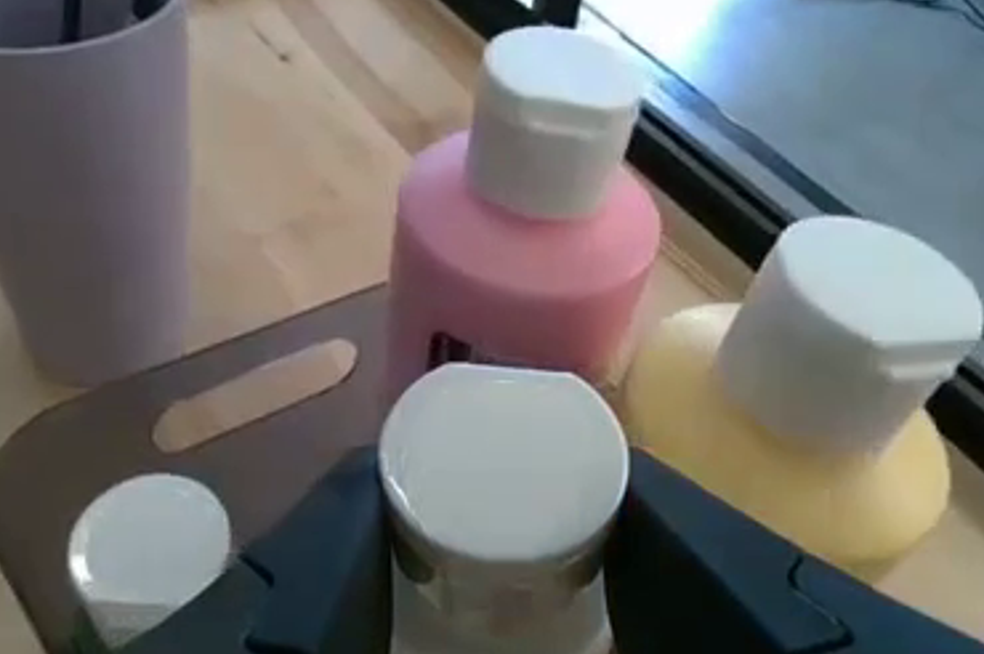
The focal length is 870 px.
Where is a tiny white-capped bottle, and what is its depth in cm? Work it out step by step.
Position in the image: (144, 548)
Edge pixels: (74, 592), (222, 503)
Apparent span = sqrt((222 - 74)^2 + (592 - 503)^2) = 173 px
True span ≈ 2.7 cm
Distance = focal length * true span / apparent span = 870 * 2.7 / 173 = 13.6 cm
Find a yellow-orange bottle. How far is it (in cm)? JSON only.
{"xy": [825, 405], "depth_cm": 10.3}
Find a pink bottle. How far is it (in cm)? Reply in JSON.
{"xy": [525, 245], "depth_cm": 14.5}
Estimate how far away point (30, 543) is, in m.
0.175
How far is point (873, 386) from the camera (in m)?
0.101
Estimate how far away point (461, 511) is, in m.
0.087
